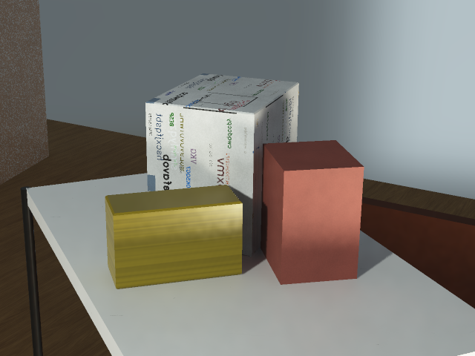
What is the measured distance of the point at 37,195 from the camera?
670 millimetres

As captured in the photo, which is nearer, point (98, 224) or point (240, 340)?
point (240, 340)

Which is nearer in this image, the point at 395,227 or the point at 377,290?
the point at 377,290

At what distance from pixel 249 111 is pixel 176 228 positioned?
8.8 cm

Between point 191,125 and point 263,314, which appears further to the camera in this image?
point 191,125

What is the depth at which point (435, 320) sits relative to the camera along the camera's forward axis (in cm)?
48.7

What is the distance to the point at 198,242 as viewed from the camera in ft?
1.714

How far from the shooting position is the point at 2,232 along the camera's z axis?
457.3 centimetres

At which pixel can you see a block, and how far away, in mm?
[174, 236], 516 mm

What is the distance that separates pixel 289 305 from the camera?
0.502 m

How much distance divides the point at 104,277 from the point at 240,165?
0.111m

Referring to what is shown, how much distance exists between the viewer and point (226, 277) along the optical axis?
0.535 m

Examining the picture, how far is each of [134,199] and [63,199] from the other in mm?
158

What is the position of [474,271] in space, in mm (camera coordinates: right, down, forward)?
(268, 106, 963)

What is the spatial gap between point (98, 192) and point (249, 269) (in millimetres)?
183

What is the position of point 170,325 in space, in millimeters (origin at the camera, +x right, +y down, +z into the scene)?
(-38, 83, 477)

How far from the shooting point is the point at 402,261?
0.561m

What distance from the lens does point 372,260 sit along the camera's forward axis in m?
0.562
